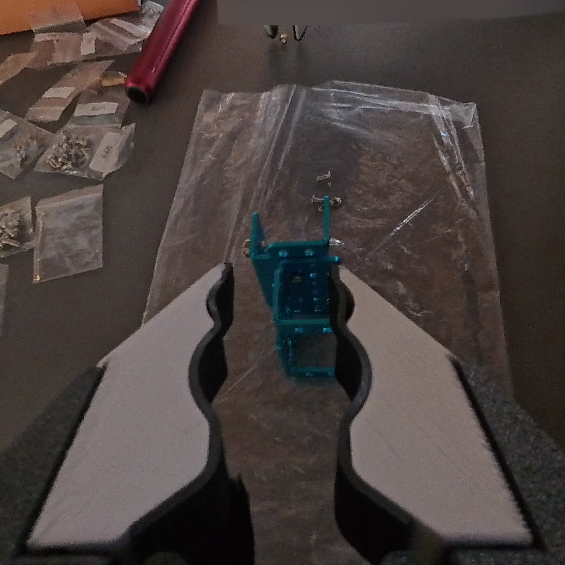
Along the viewing direction, how far away is the small blue metal bracket assembly located at [298, 299]? Answer in m. Leave out the unit.
0.192

Of the point at [562, 79] and the point at [107, 4], which is a longer way from the camera?
point at [107, 4]

Tell me the distance from the camera to the point at [119, 479]. Answer in m. Leave out the unit.
0.069

